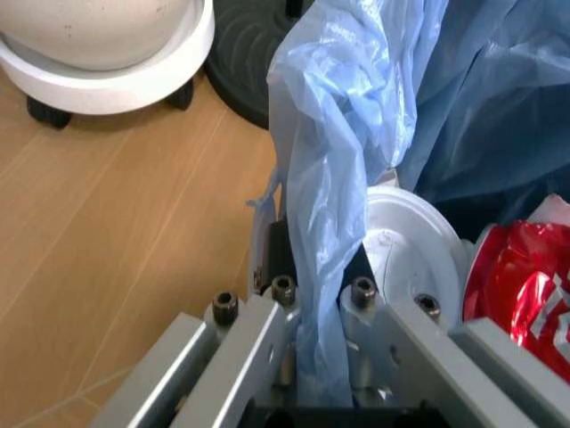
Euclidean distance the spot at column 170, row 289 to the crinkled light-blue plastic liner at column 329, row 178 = 17.3 inches
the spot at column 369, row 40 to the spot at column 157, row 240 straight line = 18.6 inches
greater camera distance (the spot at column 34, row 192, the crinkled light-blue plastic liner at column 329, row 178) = The spot at column 34, row 192
